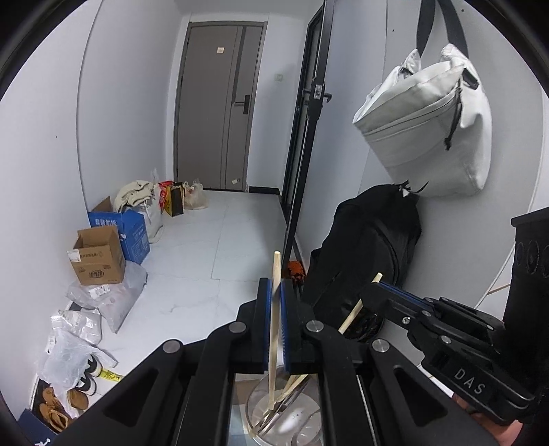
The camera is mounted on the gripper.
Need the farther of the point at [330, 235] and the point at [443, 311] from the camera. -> point at [330, 235]
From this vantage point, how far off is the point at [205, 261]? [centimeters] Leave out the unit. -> 125
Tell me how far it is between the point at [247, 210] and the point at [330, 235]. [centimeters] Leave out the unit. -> 153
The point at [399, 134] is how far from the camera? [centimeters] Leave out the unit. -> 22
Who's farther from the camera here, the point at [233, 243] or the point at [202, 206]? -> point at [202, 206]
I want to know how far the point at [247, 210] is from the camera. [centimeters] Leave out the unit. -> 196
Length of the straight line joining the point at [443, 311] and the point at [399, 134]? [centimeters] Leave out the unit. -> 22
